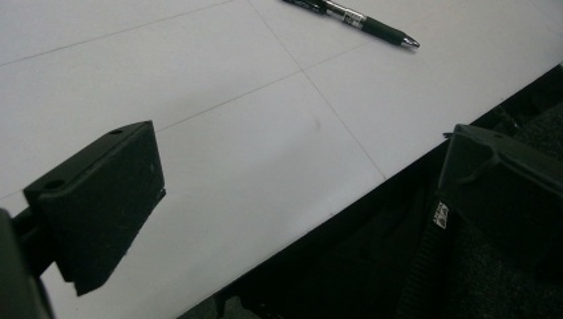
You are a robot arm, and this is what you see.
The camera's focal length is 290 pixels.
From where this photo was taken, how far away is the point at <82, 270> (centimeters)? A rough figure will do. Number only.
6
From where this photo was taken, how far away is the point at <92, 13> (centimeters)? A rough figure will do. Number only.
22
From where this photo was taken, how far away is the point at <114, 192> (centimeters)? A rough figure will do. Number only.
7
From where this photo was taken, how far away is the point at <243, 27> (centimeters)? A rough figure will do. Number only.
24
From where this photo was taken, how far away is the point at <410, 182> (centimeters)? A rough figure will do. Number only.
27
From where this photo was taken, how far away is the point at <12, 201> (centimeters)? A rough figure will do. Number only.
16
